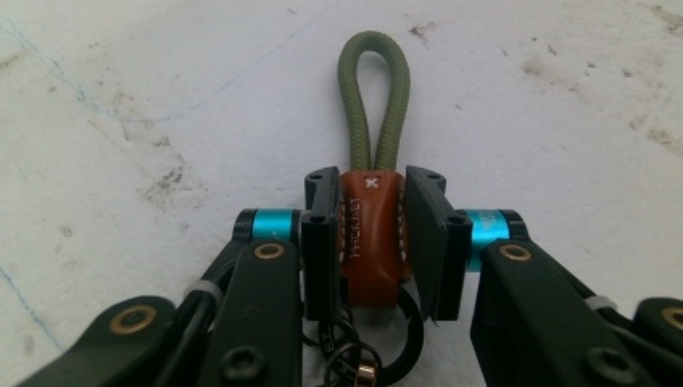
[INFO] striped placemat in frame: 0.
[INFO] the surface at (517,252)–the surface at (41,160) distance: 15.5 cm.
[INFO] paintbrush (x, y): Not in this picture.
